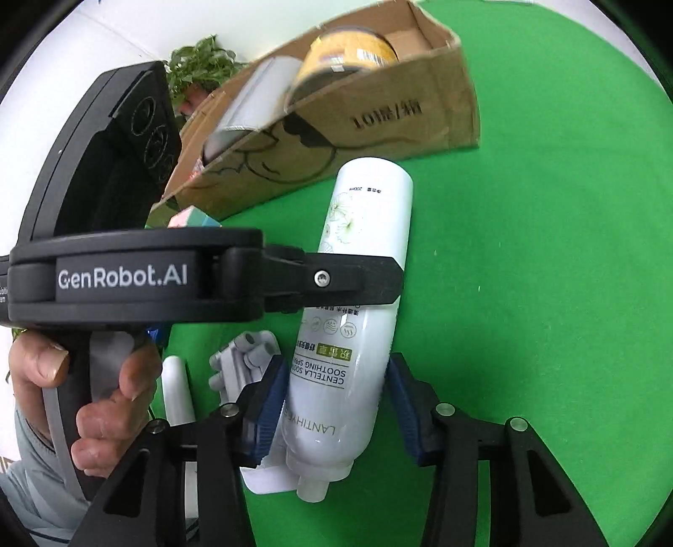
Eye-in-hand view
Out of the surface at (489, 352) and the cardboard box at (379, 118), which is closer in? The surface at (489, 352).
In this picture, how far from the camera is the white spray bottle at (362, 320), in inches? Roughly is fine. It's about 4 inches away.
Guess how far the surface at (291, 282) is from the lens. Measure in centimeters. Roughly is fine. The camera is 7 centimeters from the surface at (291, 282).
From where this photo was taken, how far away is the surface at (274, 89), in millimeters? 188 millimeters from the camera.
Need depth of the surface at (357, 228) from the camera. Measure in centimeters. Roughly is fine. Roughly 11 centimeters.
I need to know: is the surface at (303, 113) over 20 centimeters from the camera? nope
